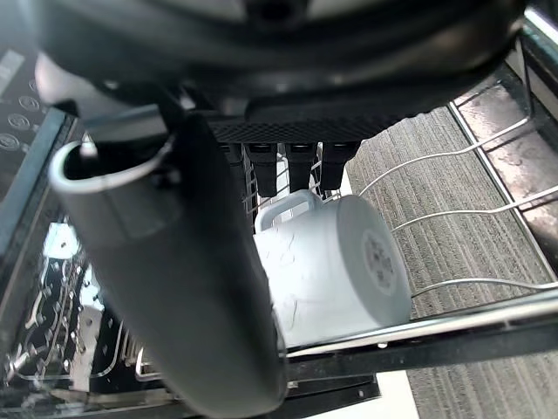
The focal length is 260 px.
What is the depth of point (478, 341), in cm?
7.9
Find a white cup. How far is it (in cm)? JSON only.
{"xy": [331, 279], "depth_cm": 9.3}
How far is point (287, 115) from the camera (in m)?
0.061
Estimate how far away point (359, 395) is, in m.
0.414
